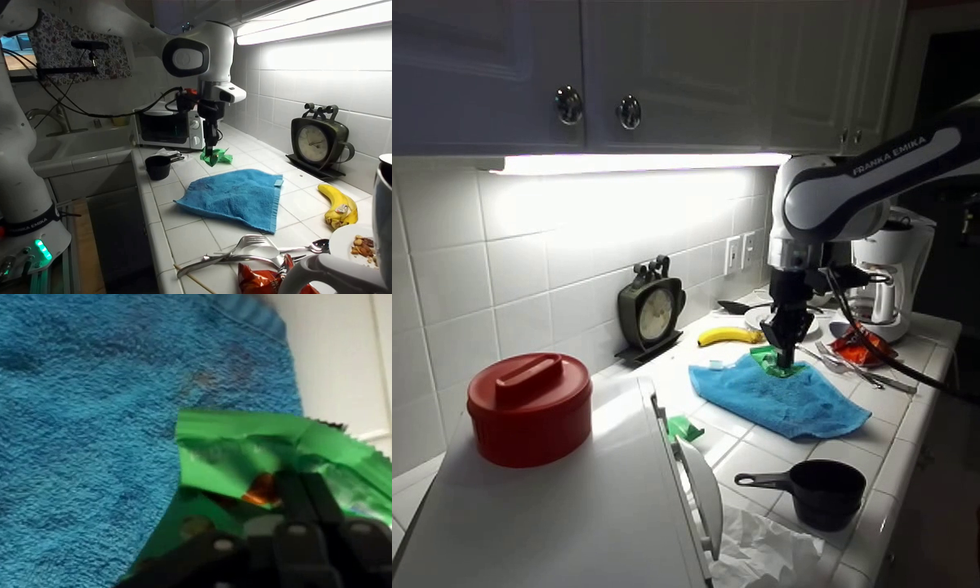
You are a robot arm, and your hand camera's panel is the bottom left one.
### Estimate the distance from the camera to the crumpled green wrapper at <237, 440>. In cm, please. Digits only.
17.0

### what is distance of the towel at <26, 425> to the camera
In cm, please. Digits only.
26.4

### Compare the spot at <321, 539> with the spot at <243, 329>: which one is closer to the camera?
spot at <321, 539>

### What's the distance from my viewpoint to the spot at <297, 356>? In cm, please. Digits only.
27.9

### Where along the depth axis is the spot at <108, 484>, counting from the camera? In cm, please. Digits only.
27.8

